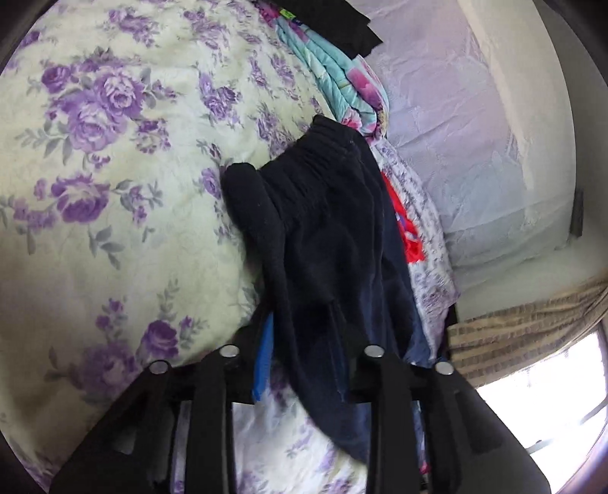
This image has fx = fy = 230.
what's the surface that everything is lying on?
it's a pale sheet printed with purple flowers and grey-green leaves.
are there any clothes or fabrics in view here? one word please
yes
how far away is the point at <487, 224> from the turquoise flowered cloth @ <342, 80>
About 93.9 cm apart.
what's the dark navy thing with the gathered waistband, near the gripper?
a piece of clothing, probably trousers or shorts
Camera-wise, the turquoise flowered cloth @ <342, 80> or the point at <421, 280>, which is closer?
The turquoise flowered cloth @ <342, 80>.
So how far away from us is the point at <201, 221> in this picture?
Roughly 9.6 cm.
